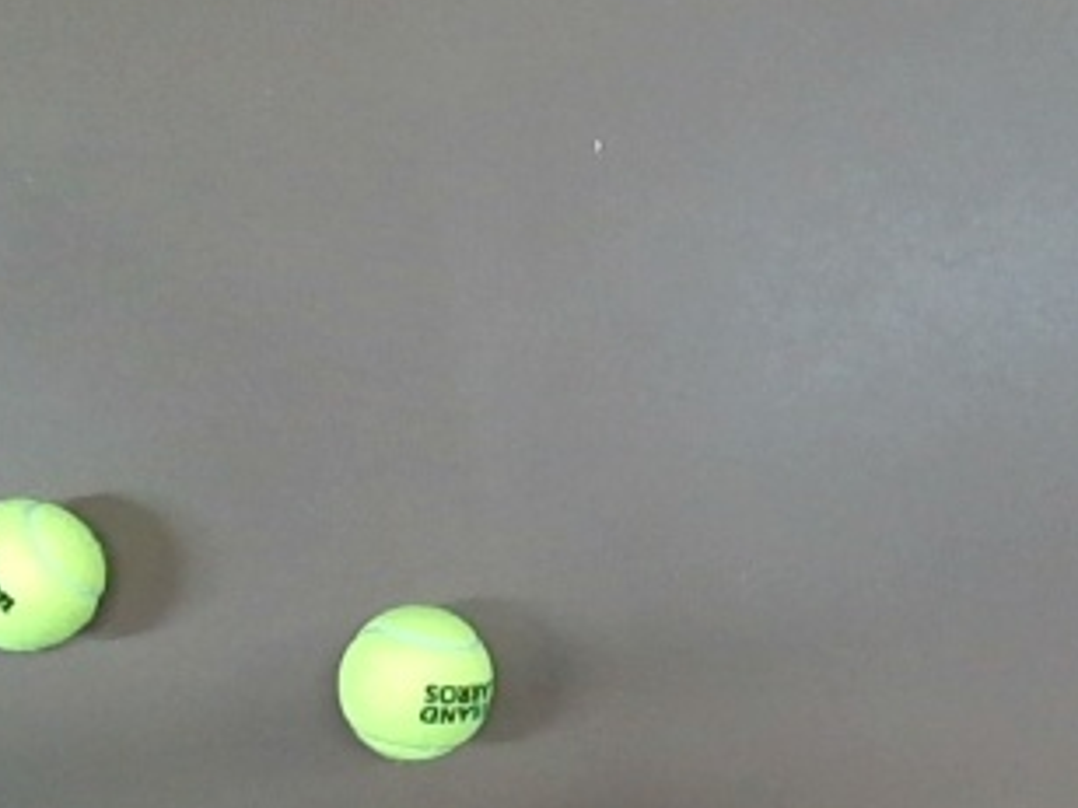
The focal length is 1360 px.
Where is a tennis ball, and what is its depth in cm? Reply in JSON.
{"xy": [411, 673], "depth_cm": 58.6}
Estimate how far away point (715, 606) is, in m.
0.639
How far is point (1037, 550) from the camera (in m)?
0.635
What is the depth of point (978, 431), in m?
0.631
